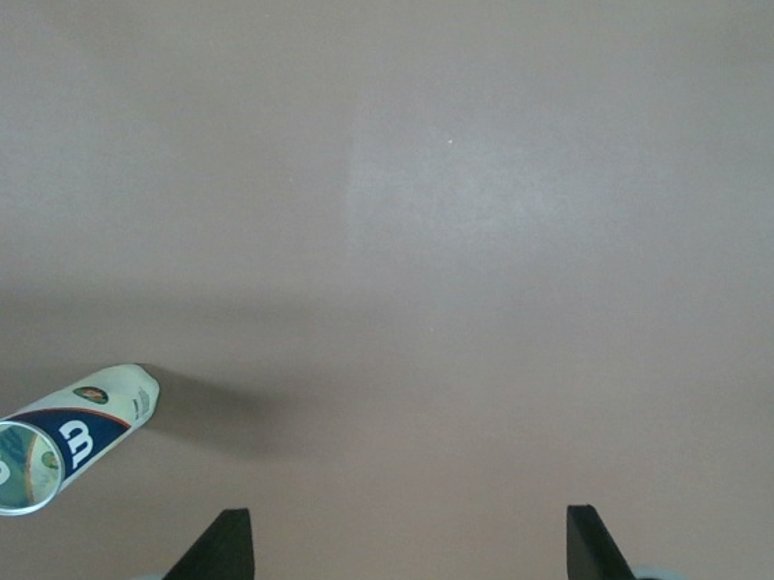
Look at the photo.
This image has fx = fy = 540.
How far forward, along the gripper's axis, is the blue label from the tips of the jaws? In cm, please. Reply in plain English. Roughly 30.3 cm.
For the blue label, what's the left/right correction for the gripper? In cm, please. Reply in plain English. Around 31.0 cm to the left.
